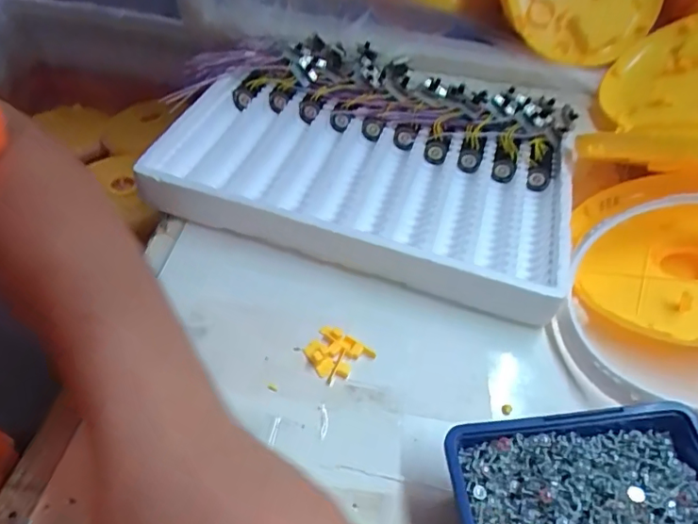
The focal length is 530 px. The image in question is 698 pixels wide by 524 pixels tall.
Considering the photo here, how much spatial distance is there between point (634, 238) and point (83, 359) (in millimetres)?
388

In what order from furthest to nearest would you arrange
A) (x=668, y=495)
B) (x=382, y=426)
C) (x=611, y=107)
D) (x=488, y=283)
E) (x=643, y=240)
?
(x=611, y=107)
(x=643, y=240)
(x=488, y=283)
(x=382, y=426)
(x=668, y=495)

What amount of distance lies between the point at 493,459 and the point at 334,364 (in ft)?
0.392

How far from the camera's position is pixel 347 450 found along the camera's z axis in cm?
32.5

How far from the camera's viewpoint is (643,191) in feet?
1.567

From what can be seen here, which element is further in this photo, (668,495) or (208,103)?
(208,103)

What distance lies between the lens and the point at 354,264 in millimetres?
404

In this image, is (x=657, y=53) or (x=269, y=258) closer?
(x=269, y=258)

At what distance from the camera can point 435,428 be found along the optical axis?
33.8 cm

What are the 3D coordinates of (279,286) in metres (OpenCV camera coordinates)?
(-0.053, 0.018, 0.403)

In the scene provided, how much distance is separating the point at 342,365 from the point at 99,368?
17.0cm

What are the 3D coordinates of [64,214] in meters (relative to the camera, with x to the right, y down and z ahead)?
(-0.156, -0.026, 0.290)

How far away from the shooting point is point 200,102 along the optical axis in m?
0.491

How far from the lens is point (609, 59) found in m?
0.630

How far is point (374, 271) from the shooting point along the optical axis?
0.406m

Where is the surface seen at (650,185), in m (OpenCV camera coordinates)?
(0.269, -0.069, 0.472)

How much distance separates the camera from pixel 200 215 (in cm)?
42.1

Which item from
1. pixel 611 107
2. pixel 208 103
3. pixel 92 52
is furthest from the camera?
pixel 92 52

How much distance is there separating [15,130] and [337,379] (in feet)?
0.801

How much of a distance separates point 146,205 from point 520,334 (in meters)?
0.311

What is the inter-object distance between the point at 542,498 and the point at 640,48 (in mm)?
575

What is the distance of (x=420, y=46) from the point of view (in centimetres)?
67.9
